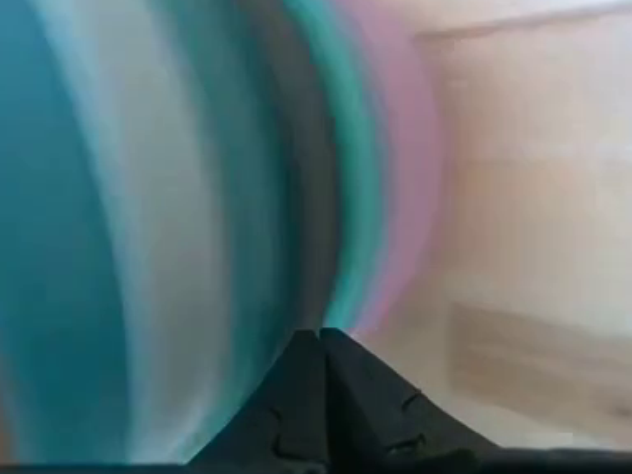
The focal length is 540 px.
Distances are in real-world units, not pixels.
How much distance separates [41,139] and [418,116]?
134mm

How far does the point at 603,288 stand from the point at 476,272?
40mm

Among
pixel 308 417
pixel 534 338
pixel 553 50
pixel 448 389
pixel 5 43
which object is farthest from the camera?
pixel 448 389

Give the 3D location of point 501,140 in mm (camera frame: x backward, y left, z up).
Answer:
(-184, -60, 31)

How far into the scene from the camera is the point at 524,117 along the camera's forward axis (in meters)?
0.178

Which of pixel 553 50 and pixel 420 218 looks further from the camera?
pixel 420 218

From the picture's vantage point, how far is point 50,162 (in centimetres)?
9.8

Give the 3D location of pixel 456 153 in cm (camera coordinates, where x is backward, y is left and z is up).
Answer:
(-19.5, -4.8, 2.9)

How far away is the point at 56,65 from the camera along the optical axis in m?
0.099

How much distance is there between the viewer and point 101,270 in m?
0.105

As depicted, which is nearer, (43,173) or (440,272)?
(43,173)

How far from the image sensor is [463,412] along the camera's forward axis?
21.5cm

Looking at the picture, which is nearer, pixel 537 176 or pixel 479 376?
pixel 537 176

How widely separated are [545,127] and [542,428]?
104 mm

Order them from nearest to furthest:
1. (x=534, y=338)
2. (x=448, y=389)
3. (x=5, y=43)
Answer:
(x=5, y=43) → (x=534, y=338) → (x=448, y=389)

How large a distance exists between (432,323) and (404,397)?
0.145m

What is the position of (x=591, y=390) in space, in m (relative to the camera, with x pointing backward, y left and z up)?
(-0.182, -0.089, -0.050)

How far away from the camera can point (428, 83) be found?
19.5 centimetres

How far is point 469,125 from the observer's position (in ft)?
0.623

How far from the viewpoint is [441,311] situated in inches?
8.35

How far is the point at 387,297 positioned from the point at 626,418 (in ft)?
0.290

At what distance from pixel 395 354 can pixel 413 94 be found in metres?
0.106

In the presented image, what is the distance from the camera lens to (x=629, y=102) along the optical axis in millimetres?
159
